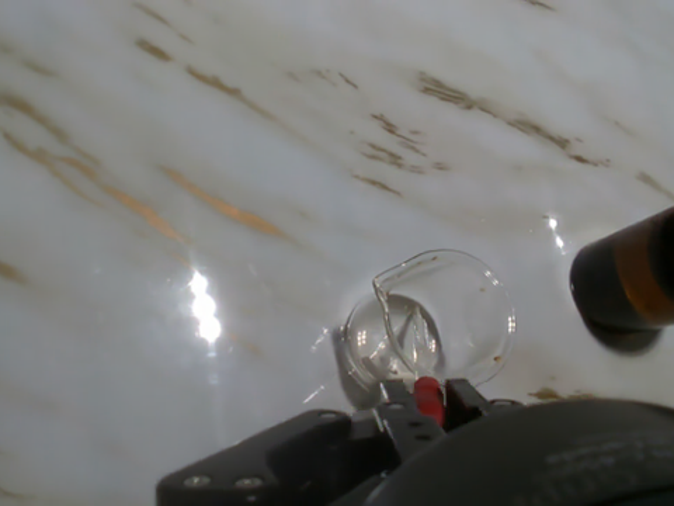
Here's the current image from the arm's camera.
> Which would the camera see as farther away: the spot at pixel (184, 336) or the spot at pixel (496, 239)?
spot at pixel (496, 239)
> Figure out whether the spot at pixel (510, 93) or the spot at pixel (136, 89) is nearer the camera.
spot at pixel (136, 89)
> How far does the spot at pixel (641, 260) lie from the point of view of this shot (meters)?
0.318
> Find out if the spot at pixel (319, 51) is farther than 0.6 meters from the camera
no
